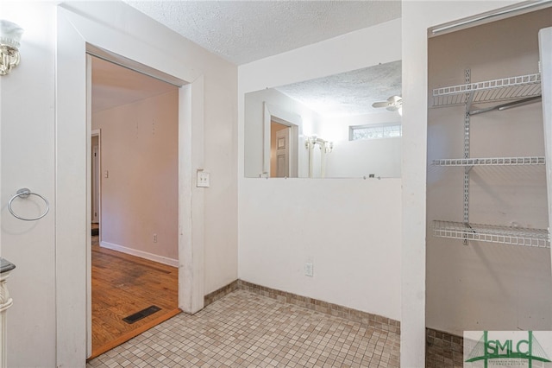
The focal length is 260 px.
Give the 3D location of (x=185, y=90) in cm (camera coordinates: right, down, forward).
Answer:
(-74, -77, 216)

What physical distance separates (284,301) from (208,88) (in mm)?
2024

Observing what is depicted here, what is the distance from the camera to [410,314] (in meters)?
1.35

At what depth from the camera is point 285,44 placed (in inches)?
87.0

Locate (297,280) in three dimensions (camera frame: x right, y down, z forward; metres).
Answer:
(0.19, 0.86, 2.34)

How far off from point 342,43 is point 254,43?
0.73 metres

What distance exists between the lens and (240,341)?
1816 mm

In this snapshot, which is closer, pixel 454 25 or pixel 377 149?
pixel 454 25

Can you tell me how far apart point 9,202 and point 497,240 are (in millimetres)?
2576

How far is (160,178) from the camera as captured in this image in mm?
3545

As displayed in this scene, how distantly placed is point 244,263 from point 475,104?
2271 mm

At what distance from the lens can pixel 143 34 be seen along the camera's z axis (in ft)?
5.91

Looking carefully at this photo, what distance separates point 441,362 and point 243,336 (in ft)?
4.21

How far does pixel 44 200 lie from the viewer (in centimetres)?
135

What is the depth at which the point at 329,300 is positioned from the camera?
217cm

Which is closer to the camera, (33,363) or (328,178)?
(33,363)

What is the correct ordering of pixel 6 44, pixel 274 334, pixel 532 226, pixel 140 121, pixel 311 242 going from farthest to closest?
pixel 140 121, pixel 311 242, pixel 274 334, pixel 532 226, pixel 6 44

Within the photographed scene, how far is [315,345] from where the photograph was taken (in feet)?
5.82

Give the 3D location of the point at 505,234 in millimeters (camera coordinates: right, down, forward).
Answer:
(1248, 274, 1419)

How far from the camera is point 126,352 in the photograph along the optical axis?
1705 mm

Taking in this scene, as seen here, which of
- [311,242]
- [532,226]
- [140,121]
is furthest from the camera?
[140,121]

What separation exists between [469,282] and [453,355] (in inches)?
18.6
